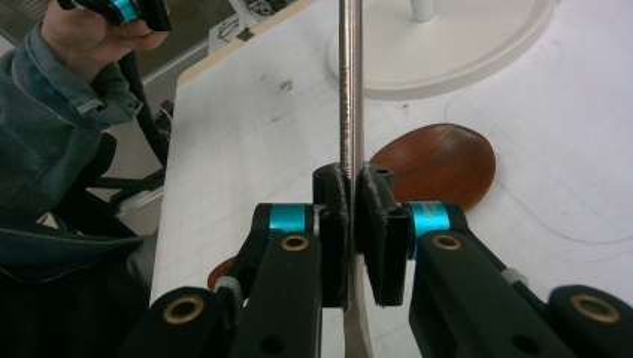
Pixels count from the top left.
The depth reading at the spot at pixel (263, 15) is 2087 mm.
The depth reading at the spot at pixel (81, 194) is 464 mm.
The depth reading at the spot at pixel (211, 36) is 2321 mm.
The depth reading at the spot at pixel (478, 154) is 200 mm.
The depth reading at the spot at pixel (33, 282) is 343 mm.
